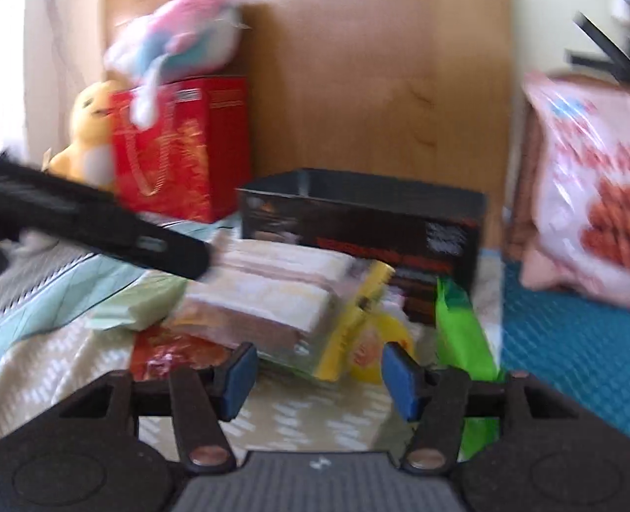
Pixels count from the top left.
1. distance camera the big pink snack bag seen at (618, 193)
In mm, please. Leave out the unit.
246
2. What is the true 3D distance from the red packet seen at (174, 348) to pixel (68, 163), in mm? Leave out the unit.
516
3. Say which is nearer to the lens: the red gift bag seen at (179, 149) or the pale green packet seen at (145, 304).
pale green packet
4. Quick one: the open black box seen at (362, 223) or the red packet seen at (174, 348), which is farther out from the camera?
open black box
5. I want the one farther from the camera, the yellow duck toy seen at (86, 139) or pixel (561, 245).
yellow duck toy seen at (86, 139)
